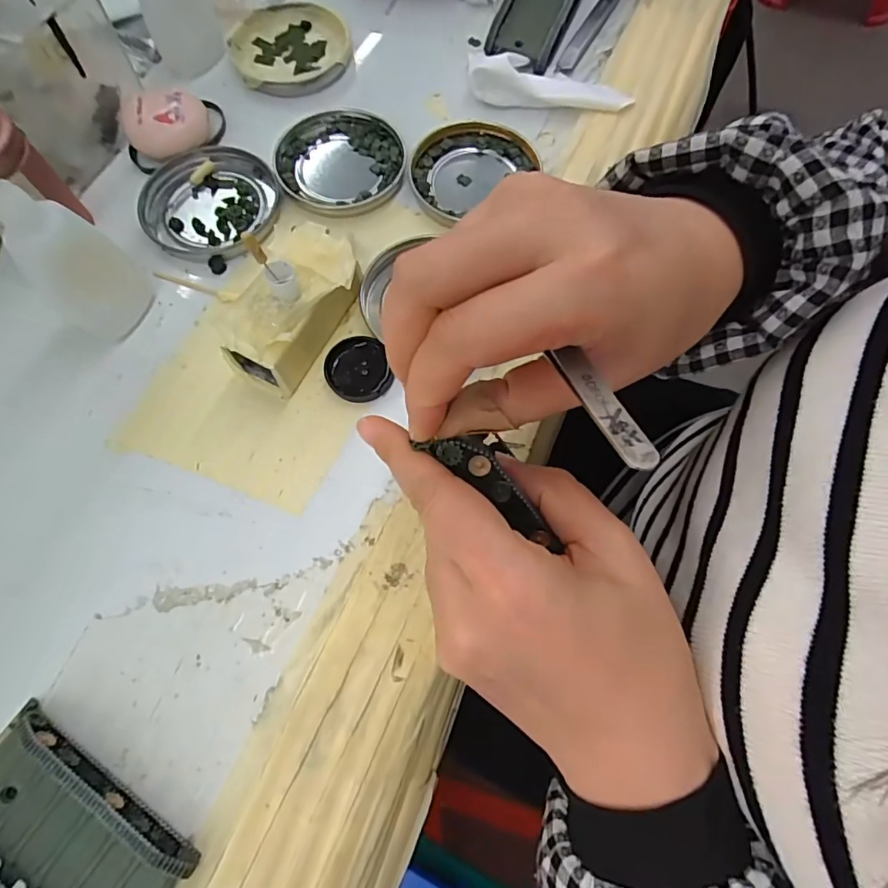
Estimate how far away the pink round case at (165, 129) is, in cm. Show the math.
Edges: (120, 123), (210, 123)
True span ≈ 5.5 cm
Apparent span = 210 - 120 = 90 px
Focal length ≈ 510 px
Depth = focal length × true span / apparent span = 510 × 5.5 / 90 = 31.2 cm
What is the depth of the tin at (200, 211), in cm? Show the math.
Edges: (137, 203), (280, 203)
True span ≈ 8.5 cm
Apparent span = 280 - 137 = 143 px
Depth = focal length × true span / apparent span = 510 × 8.5 / 143 = 30.3 cm
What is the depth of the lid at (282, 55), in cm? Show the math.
Edges: (227, 49), (353, 49)
True span ≈ 8.6 cm
Apparent span = 353 - 227 = 126 px
Depth = focal length × true span / apparent span = 510 × 8.6 / 126 = 34.8 cm
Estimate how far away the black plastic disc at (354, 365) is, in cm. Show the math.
Edges: (324, 376), (393, 376)
True span ≈ 3.7 cm
Apparent span = 393 - 324 = 69 px
Depth = focal length × true span / apparent span = 510 × 3.7 / 69 = 27.3 cm
